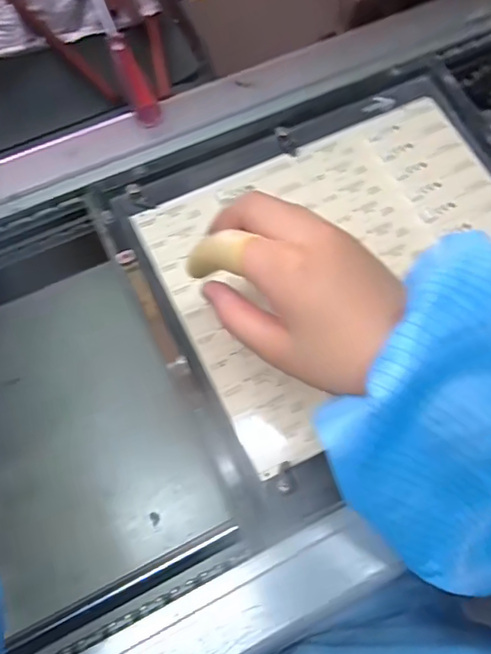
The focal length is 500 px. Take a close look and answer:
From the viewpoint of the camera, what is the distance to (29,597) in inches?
16.11

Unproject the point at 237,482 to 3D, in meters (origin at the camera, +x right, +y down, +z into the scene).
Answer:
(-0.005, 0.095, 0.299)

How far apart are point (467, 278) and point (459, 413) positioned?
2.51 inches

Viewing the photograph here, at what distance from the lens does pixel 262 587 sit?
0.28 metres

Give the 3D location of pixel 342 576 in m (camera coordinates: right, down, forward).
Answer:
(0.057, 0.147, 0.283)

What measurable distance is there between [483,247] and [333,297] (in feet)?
0.22

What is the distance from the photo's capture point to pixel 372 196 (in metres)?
0.38

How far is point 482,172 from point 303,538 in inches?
12.00

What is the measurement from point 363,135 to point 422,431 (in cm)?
26.6

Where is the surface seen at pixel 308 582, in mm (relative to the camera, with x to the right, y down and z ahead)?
(37, 150, 283)

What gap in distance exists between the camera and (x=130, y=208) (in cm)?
37.5

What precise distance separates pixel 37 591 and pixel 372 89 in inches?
19.75

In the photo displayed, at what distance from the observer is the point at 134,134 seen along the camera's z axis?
392 mm

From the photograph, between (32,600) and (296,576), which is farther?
(32,600)

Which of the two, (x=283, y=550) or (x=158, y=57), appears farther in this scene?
(x=158, y=57)

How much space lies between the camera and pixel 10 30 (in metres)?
0.43

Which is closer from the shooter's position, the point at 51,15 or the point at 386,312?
the point at 386,312

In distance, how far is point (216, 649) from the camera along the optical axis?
0.870 feet

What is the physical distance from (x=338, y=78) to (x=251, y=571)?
0.38 m

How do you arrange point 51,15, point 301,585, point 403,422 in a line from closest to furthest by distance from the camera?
1. point 403,422
2. point 301,585
3. point 51,15

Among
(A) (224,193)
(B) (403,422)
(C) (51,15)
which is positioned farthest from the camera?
(C) (51,15)

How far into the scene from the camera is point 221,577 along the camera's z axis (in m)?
0.29

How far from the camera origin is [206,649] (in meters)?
0.27
